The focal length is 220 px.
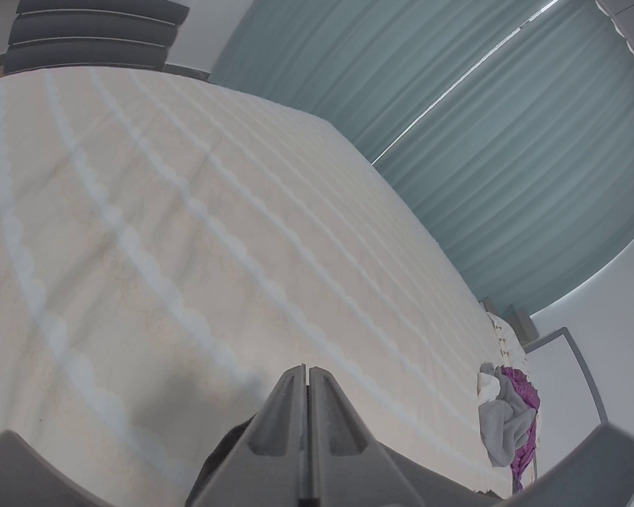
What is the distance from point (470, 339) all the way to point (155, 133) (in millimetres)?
888

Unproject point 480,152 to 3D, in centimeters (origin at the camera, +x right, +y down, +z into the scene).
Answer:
(104.3, -65.1, 111.4)

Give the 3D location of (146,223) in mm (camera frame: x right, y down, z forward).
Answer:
(-140, -26, 148)

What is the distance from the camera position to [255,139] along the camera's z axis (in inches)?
14.53

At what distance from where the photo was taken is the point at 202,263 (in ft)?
0.547

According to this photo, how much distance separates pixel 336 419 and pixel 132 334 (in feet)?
0.425

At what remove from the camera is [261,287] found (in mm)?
195

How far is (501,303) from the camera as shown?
142.9cm

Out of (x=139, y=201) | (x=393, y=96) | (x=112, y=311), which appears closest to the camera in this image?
(x=112, y=311)

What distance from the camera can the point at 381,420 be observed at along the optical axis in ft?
0.619

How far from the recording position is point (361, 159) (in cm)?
98.9

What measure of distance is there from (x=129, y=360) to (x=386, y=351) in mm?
273

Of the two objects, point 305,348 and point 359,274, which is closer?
point 305,348

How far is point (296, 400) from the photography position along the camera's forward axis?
0.069 meters

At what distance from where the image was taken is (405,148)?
1.300 m

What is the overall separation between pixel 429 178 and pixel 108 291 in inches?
62.42

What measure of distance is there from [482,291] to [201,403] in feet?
6.377

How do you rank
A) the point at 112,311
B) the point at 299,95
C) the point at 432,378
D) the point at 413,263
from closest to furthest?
the point at 112,311, the point at 432,378, the point at 413,263, the point at 299,95

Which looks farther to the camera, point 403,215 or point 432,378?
point 403,215

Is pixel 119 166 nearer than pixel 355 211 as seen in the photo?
Yes

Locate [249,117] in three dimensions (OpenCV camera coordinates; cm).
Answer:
(-14.7, -30.6, 42.4)

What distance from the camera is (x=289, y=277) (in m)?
0.226

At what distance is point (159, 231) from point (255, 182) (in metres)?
0.161
